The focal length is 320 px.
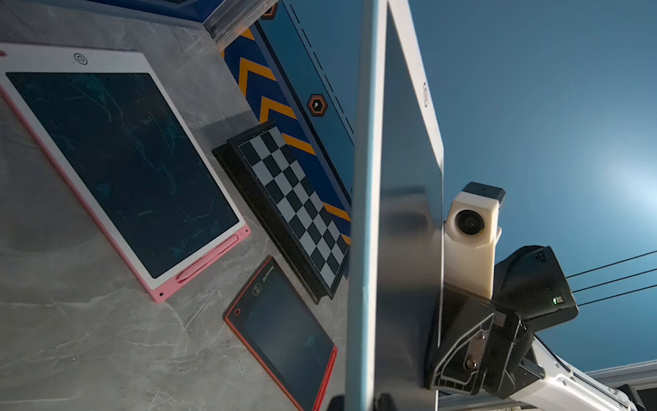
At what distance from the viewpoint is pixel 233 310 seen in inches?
17.93

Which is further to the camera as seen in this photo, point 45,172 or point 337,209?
point 337,209

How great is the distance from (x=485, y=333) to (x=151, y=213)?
0.392 meters

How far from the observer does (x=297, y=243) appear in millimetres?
572

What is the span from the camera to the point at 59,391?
287 mm

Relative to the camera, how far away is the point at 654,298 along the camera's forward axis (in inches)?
22.28

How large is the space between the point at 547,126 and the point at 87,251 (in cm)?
69.9

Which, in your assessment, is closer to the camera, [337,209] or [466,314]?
[466,314]

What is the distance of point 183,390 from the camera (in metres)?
0.364

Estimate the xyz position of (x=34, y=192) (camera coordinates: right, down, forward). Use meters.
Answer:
(-0.274, -0.009, 0.335)

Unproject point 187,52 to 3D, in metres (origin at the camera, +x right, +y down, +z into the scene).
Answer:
(-0.234, -0.239, 0.592)

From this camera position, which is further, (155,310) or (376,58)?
(155,310)

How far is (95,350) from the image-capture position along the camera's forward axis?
1.045 feet

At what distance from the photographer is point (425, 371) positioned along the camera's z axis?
0.557 feet

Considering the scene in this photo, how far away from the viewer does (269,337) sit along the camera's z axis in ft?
1.600

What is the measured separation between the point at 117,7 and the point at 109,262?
0.357 meters

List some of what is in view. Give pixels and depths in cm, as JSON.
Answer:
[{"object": "red-framed tablet", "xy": [286, 336], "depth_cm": 51.5}, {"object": "chequered board", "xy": [297, 202], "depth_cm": 62.0}]

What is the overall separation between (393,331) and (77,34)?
0.526 metres
